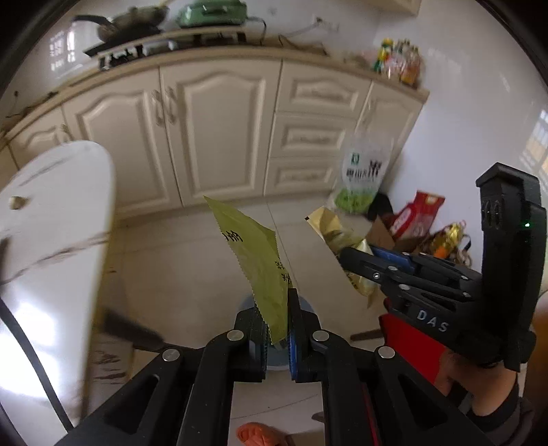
- What's the z-distance of the surface at [342, 312] from the camera?
A. 101 centimeters
B. 192 centimeters
C. 364 centimeters
- A
- what is distance of the surface at [398, 173] to the camera
A. 71 centimeters
B. 126 centimeters
C. 222 centimeters
D. 40 centimeters
- B
- Tell me if the surface at [185, 284] is nearer to the camera than 50 centimeters.
A. No
B. Yes
- A
- please estimate depth for the surface at [312, 112]
A. 143 centimeters
B. 90 centimeters
- B
